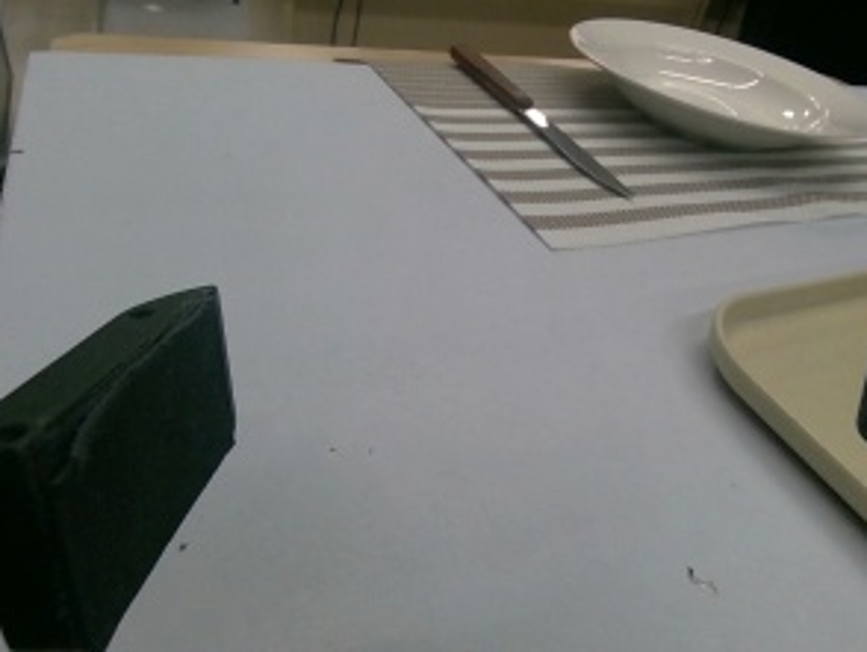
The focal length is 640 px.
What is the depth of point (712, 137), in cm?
39.0
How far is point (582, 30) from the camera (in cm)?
45.4
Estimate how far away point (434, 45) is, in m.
1.619
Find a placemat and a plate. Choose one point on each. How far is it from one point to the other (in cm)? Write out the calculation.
Placemat: pixel (738, 190), depth ≈ 36.2 cm
Plate: pixel (721, 84), depth ≈ 48.9 cm
Difference in the image plane ≈ 11.0 cm
Depth difference = 48.9 - 36.2 = 12.7 cm
Straight-line distance = √(difference in the image plane² + depth difference²) = √(11.0² + 12.7²) = 16.8 cm
